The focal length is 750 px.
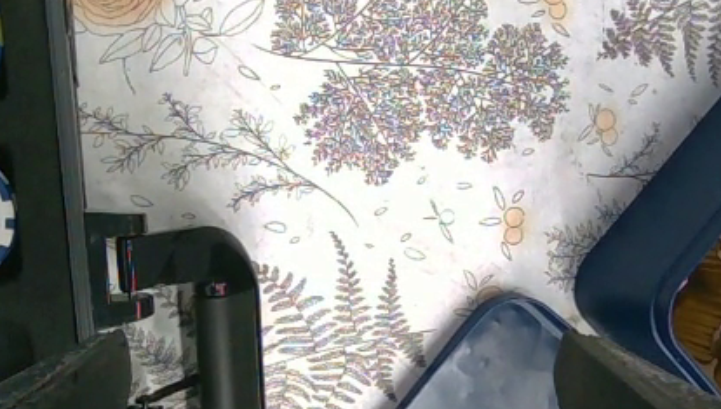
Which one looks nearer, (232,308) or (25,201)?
(25,201)

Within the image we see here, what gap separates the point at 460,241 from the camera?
31.9 cm

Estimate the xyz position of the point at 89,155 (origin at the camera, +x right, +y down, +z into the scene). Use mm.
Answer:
(-98, -17, 272)

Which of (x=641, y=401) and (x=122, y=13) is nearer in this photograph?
(x=641, y=401)

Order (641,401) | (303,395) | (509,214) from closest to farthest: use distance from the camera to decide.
1. (641,401)
2. (303,395)
3. (509,214)

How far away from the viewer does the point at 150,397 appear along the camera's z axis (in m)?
0.25

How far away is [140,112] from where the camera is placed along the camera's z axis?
27.6 cm

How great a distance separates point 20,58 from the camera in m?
0.22

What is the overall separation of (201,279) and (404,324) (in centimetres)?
9.5

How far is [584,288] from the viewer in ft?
1.09

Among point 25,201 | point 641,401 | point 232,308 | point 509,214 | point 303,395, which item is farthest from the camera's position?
point 509,214

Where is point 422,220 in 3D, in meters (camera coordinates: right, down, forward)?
(0.026, 0.007, 0.313)

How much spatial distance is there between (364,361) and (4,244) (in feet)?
0.49

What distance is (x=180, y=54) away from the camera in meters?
0.28

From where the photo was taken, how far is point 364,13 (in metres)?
0.30

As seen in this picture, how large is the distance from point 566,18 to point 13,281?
0.24m

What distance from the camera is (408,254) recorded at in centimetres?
31.2

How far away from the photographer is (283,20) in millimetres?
290

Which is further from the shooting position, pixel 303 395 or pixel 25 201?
pixel 303 395

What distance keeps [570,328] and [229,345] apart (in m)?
0.15

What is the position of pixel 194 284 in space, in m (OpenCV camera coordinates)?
(-0.060, 0.029, 0.266)

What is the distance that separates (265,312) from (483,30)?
0.15 metres
